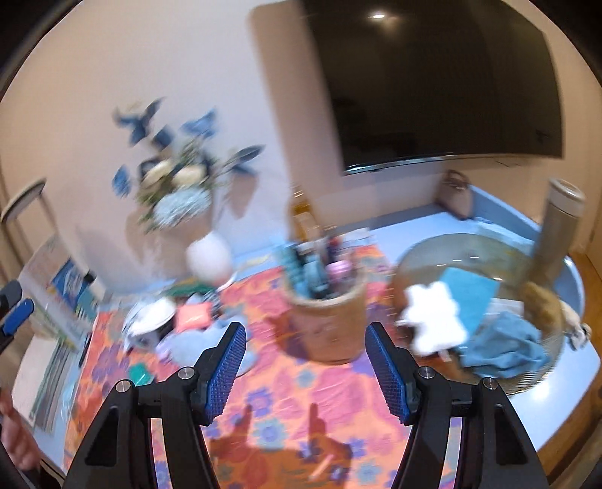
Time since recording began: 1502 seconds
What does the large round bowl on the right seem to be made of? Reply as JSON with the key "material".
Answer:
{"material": "glass"}
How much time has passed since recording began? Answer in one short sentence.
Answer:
1502 seconds have passed since recording began.
hey which is further back, the spot at pixel <136, 123> or the spot near <327, 320>
Tell me briefly.
Answer:
The spot at pixel <136, 123> is the more distant one.
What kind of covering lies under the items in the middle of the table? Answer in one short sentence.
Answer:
They are on a bright orange and pink cloth with a floral pattern.
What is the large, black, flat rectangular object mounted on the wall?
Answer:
A television screen
